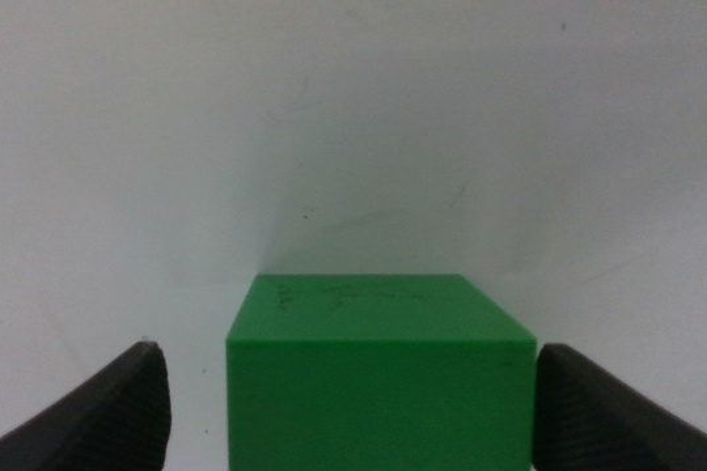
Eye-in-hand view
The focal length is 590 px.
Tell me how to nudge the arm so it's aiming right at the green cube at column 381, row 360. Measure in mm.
5 millimeters right, then 16 millimeters up

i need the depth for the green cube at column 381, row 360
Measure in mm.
100 millimeters

